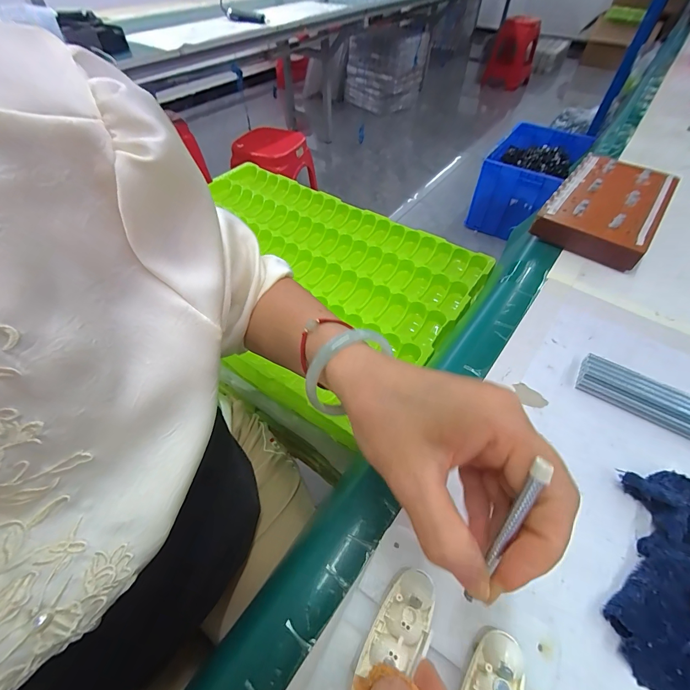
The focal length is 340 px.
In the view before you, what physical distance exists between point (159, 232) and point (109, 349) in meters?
0.073

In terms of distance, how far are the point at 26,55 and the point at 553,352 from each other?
393 millimetres

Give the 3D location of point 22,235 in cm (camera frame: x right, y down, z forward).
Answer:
(-14.3, -4.9, 15.1)

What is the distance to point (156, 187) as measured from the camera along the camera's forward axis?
0.185 metres

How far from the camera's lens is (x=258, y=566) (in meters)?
0.328

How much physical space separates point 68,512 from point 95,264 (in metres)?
0.138

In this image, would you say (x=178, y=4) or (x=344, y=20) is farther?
(x=344, y=20)

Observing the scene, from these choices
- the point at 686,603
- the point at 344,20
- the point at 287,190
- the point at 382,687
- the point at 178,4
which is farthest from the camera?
the point at 344,20

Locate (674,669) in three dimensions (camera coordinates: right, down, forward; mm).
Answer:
(170, 168, 177)

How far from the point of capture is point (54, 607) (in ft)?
0.556

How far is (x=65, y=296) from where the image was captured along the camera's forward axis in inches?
6.78

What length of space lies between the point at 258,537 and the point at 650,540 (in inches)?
12.32

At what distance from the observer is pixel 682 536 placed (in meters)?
0.210

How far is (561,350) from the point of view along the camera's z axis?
1.039 feet

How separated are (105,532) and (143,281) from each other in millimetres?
145

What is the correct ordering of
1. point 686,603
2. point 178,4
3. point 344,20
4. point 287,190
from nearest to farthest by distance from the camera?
1. point 686,603
2. point 287,190
3. point 178,4
4. point 344,20

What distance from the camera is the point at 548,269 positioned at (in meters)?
0.389

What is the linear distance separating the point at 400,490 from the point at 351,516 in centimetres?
10.6

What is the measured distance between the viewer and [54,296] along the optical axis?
167mm

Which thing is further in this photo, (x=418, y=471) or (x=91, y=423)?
(x=91, y=423)

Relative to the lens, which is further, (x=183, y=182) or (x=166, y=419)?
(x=166, y=419)

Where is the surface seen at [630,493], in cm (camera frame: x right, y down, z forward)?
(19.6, 10.2, 23.5)

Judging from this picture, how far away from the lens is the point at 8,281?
15.1 centimetres
